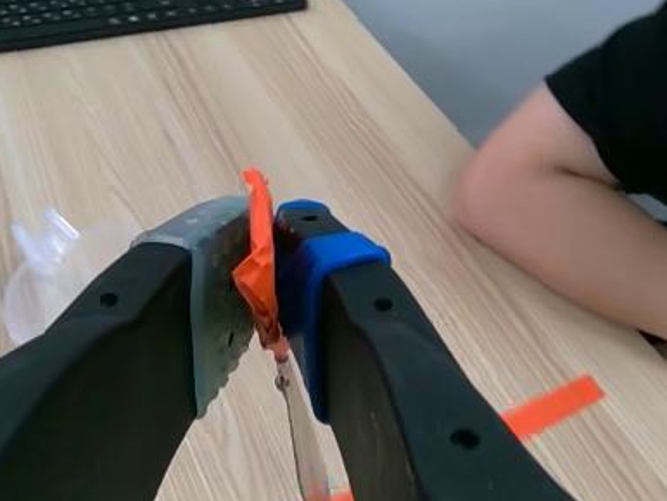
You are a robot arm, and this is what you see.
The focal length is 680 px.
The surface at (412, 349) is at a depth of 8 cm.
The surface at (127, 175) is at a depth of 55 cm.
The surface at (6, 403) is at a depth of 7 cm.
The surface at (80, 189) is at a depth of 54 cm.
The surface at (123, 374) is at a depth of 9 cm.
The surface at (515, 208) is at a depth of 50 cm.
